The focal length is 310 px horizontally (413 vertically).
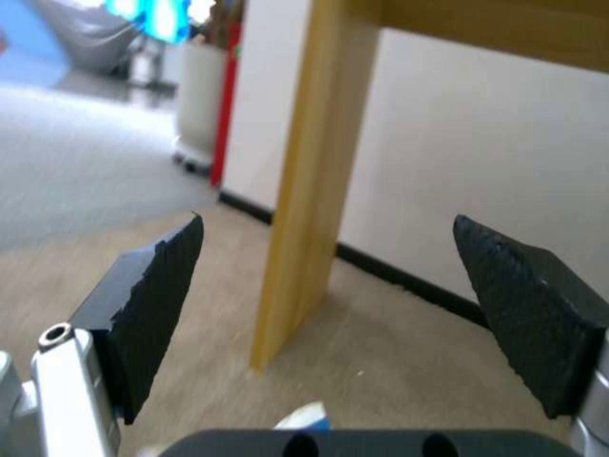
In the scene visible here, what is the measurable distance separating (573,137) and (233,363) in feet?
3.348

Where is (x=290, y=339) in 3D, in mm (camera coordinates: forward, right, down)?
(657, -29, 179)

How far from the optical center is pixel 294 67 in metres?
1.141

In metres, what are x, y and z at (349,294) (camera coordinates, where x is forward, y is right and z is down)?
(0.922, 0.134, 0.148)

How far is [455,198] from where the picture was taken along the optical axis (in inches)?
39.62

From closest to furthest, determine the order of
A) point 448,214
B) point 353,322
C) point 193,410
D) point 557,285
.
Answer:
point 557,285 < point 193,410 < point 353,322 < point 448,214

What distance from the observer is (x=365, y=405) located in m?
0.545

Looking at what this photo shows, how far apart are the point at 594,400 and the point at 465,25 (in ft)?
2.619

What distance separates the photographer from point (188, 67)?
156.4cm

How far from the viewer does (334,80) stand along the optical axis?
0.562 m

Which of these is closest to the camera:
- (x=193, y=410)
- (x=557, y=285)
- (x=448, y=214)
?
(x=557, y=285)

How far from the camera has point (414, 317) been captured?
0.905 meters

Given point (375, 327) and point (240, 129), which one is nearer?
point (375, 327)

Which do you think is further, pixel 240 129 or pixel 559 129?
pixel 240 129

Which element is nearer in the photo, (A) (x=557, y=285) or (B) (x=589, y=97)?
(A) (x=557, y=285)

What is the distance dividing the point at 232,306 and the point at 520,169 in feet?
2.927

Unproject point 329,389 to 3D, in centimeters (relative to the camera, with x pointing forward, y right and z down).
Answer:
(56.1, 4.6, 22.1)

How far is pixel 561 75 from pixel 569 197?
0.261m

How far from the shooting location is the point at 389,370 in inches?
25.85

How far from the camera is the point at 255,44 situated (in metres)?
1.202

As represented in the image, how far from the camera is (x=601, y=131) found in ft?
2.752

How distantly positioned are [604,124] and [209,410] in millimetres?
1120

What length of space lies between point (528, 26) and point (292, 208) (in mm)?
596
